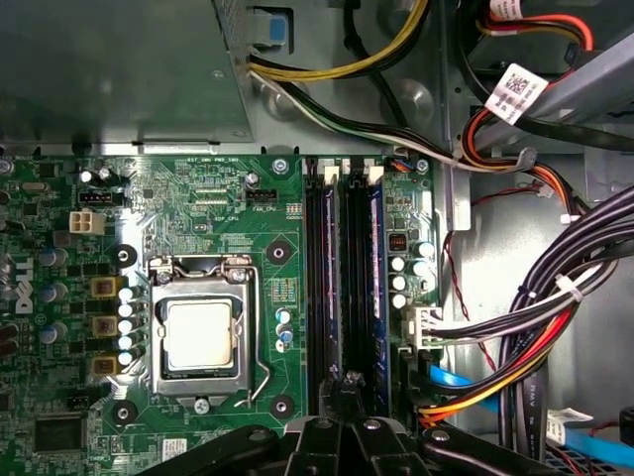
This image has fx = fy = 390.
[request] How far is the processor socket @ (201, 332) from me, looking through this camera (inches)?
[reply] I'd estimate 7.3 in.
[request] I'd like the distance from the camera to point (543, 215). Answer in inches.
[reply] The camera is 8.9 in from point (543, 215).
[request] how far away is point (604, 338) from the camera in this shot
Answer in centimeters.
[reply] Point (604, 338) sits about 22.5 cm away.
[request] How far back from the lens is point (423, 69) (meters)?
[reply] That's 0.218 m.
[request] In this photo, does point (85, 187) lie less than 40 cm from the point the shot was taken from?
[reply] yep
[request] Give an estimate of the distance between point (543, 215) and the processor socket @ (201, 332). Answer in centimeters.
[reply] About 19.9 cm, straight-line.
